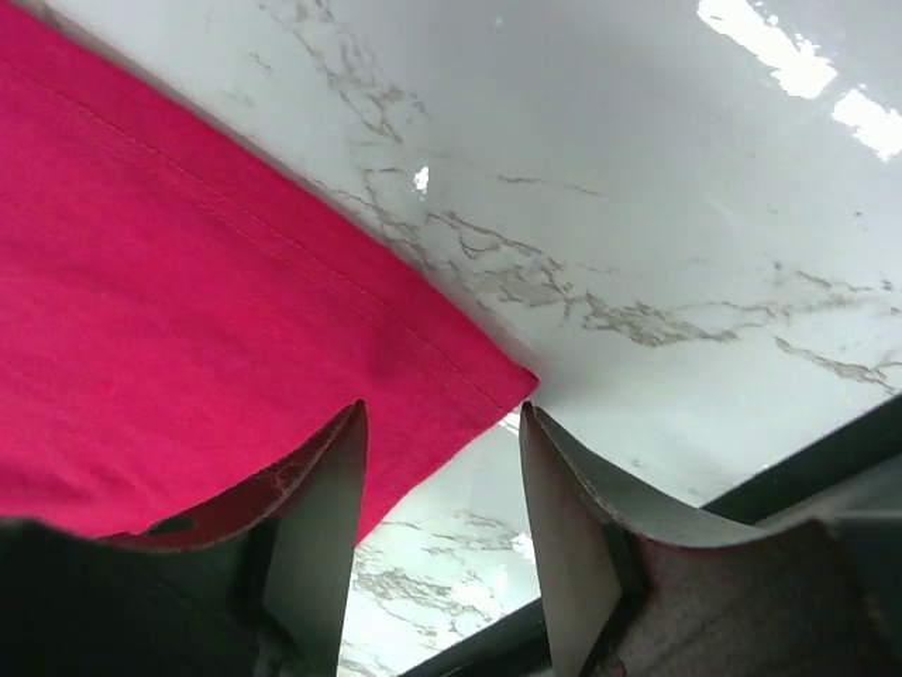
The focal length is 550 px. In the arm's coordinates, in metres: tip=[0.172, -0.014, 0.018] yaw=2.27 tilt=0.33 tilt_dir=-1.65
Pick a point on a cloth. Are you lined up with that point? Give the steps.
Cloth: at (195, 313)
Spot straight below the gripper: (448, 395)
Gap right in the picture ≈ -0.077 m
Gap up in the picture ≈ 0.016 m
Picture right, in the arm's axes = (cos(yaw), sin(yaw)) = (cos(2.27), sin(2.27)) = (-0.644, 0.765)
Picture up, in the arm's axes = (-sin(yaw), cos(yaw)) = (-0.765, -0.644)
Move = gap right · picture right + gap up · picture up = -0.077 · (-0.644, 0.765) + 0.016 · (-0.765, -0.644) = (0.037, -0.069) m
Target = tip + move = (0.172, -0.014) + (0.037, -0.069) = (0.209, -0.083) m
Distance to move = √(0.037² + (-0.069)²) = 0.078 m
Lined up (within 0.02 m)? 0.078 ≥ 0.02, so no
